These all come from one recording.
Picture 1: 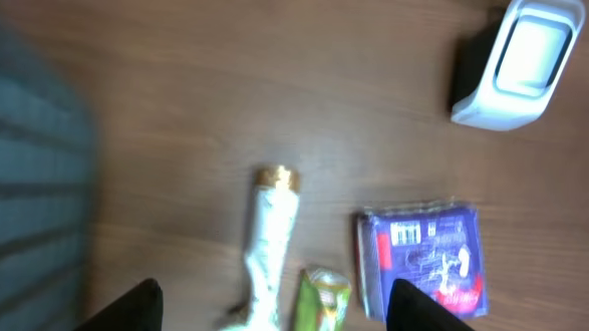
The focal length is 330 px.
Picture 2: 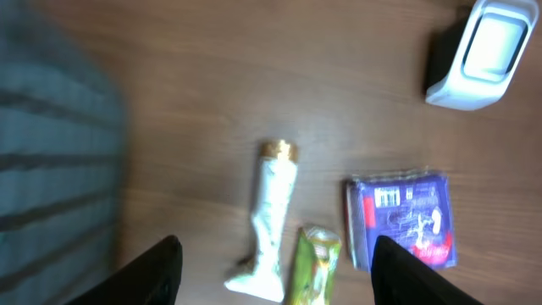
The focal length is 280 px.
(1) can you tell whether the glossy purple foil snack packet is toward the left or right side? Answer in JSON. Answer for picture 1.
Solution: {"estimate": "right"}
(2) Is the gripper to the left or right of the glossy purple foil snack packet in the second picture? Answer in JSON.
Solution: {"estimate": "left"}
